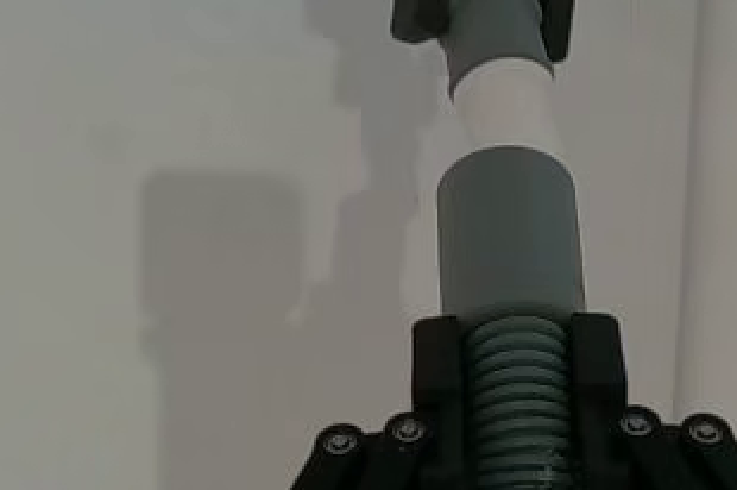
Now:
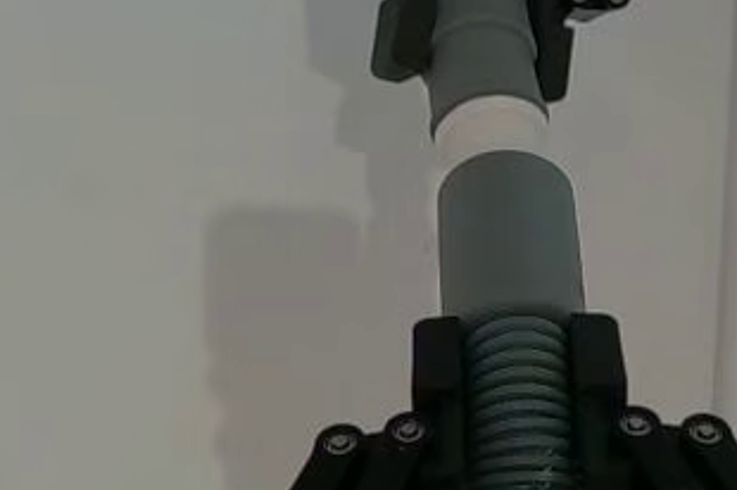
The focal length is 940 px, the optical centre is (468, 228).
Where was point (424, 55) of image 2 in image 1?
[442, 21]
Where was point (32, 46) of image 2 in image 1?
[49, 9]
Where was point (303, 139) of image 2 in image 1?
[302, 99]
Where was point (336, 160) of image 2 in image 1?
[333, 120]
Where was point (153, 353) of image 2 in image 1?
[170, 300]
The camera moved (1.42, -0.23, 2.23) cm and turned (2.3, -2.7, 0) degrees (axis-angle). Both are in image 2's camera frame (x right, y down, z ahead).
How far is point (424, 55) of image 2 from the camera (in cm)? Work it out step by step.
In image 1: (442, 21)
Lens distortion: small
With the camera's turn undone = (442, 21) rotated by (-2.3, 2.7, 0) degrees = (486, 60)
Parallax in x = 486 - 424 = 62 px
Pixels from centre = 486 - 468 = 18 px
Depth = (focal length * move right - pixels from centre * move ahead) / parallax = (940 * 1.42 - 18 * 2.23) / 62 = (1334.8 - 40.14) / 62 = 1294.66 / 62 = 20.9 cm
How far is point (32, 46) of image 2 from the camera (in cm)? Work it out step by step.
In image 1: (49, 9)
Lens distortion: small
With the camera's turn undone = (49, 9) rotated by (-2.3, 2.7, 0) degrees = (104, 52)
Parallax in x = 104 - 32 = 72 px
Pixels from centre = 104 - 468 = -364 px
Depth = (focal length * move right - pixels from centre * move ahead) / parallax = (940 * 1.42 - (-364) * 2.23) / 72 = (1334.8 - (-811.72)) / 72 = 2146.52 / 72 = 29.8 cm
